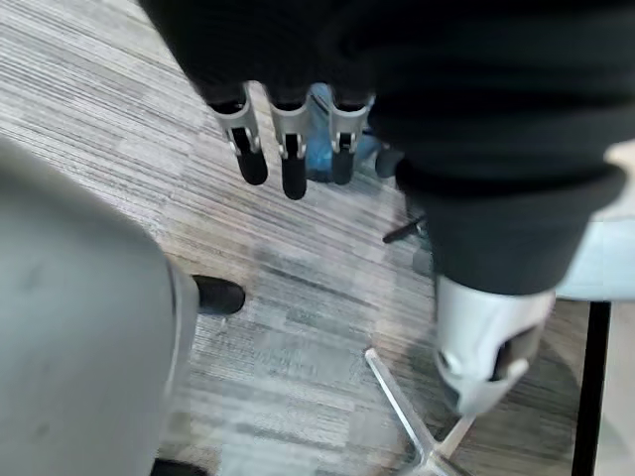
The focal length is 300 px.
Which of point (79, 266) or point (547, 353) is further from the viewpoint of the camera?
point (547, 353)

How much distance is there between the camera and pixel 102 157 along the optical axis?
513 millimetres

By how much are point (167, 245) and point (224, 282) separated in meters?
0.12

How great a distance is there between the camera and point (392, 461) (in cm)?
59.9

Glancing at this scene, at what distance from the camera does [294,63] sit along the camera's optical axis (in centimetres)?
6.1

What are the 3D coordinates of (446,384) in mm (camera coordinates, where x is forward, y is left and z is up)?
(91, -37, -42)

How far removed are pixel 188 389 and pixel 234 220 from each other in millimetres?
303

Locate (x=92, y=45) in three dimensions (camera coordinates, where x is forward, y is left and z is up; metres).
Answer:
(0.534, 0.417, 0.359)

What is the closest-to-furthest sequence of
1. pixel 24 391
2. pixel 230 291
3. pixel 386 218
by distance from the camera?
1. pixel 24 391
2. pixel 230 291
3. pixel 386 218

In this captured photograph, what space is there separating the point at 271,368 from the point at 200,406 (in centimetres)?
12.8

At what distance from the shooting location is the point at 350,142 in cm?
14.9

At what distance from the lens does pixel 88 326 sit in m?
0.11

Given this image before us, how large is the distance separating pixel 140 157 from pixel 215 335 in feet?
1.12

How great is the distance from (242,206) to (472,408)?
53.8cm

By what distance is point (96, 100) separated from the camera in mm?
523

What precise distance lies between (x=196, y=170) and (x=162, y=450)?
47.9cm

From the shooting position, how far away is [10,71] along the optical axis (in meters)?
0.49

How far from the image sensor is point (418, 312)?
66.9 centimetres

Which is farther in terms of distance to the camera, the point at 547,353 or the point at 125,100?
the point at 547,353

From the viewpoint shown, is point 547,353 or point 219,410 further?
point 547,353

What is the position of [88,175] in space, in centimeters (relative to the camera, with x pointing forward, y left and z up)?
(50.2, 39.6, 11.8)

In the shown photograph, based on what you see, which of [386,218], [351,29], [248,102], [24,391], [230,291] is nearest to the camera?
[351,29]

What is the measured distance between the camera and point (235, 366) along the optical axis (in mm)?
534
